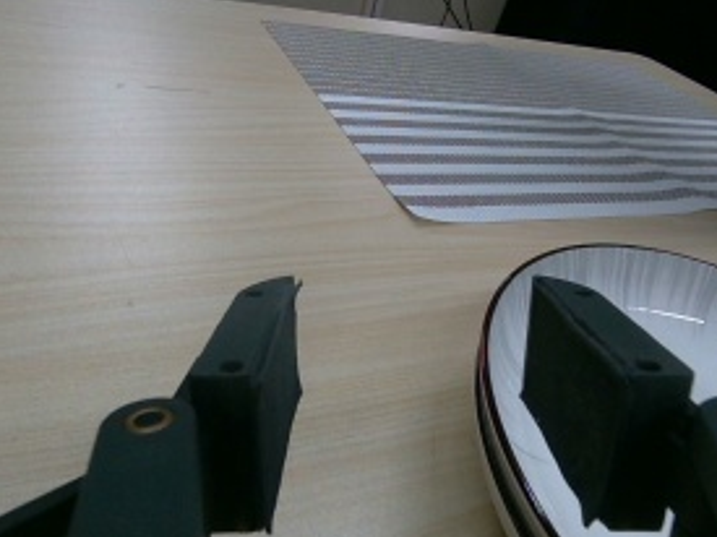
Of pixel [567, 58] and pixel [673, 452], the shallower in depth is pixel [673, 452].
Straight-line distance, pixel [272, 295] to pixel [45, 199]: 0.184 meters.
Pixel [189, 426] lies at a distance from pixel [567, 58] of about 0.655 meters.
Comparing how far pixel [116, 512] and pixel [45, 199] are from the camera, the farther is pixel [45, 199].
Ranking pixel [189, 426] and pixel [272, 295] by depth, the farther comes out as pixel [272, 295].
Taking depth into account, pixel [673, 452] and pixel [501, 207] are 0.258 meters apart.
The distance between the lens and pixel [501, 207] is 0.318 meters.
